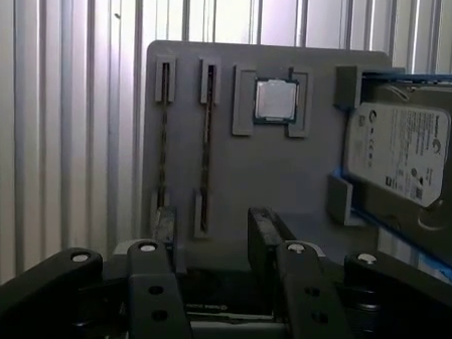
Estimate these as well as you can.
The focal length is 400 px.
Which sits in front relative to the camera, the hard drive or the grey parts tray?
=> The hard drive.
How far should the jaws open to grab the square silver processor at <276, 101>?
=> Approx. 3.3cm.
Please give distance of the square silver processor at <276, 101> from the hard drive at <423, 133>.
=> Approx. 11.3cm.
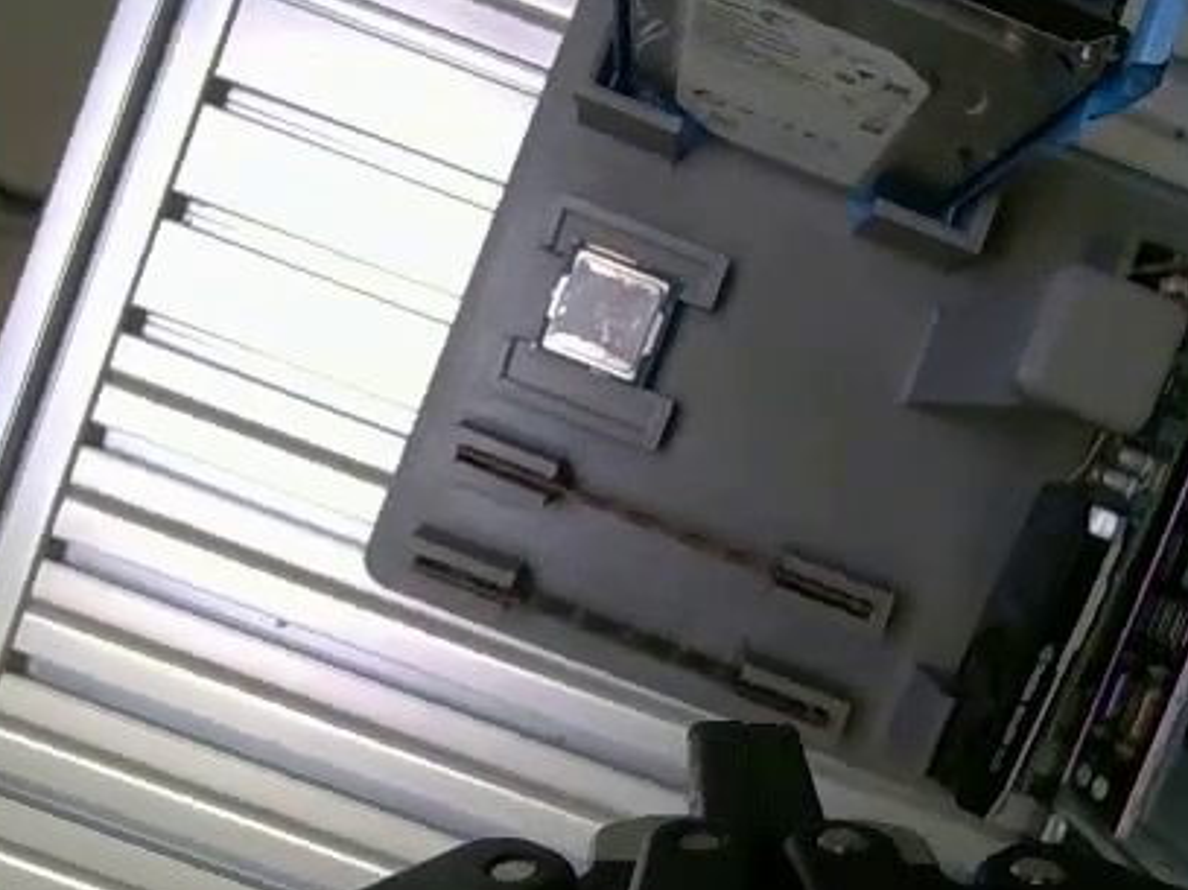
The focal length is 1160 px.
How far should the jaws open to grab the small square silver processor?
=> Approx. 3.4cm.
